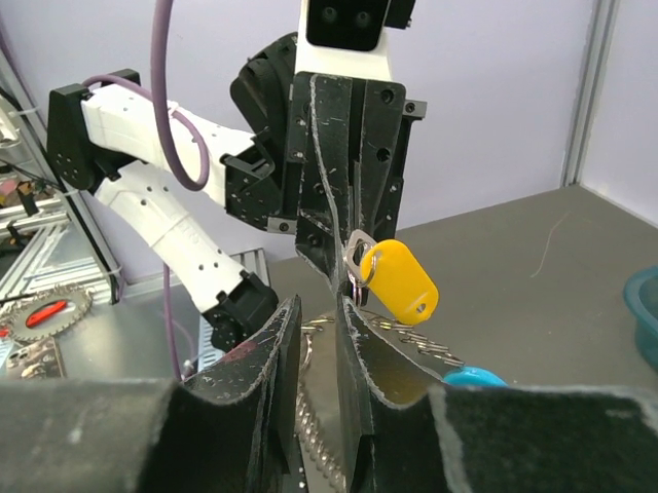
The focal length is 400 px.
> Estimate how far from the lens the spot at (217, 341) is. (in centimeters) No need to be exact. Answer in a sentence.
The z-distance from the camera to the spot at (217, 341) is 52 cm.
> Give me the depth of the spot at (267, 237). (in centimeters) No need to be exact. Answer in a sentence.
The estimated depth of the spot at (267, 237) from the camera is 85 cm.
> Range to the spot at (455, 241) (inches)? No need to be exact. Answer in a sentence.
In this image, the depth of the spot at (455, 241) is roughly 31 in.
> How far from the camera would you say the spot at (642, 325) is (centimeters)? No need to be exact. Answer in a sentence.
The spot at (642, 325) lies at roughly 52 cm from the camera.
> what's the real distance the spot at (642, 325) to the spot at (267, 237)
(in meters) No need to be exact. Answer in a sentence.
The segment joining the spot at (642, 325) and the spot at (267, 237) has a length of 0.64 m.
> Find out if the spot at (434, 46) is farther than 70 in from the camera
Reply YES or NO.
NO
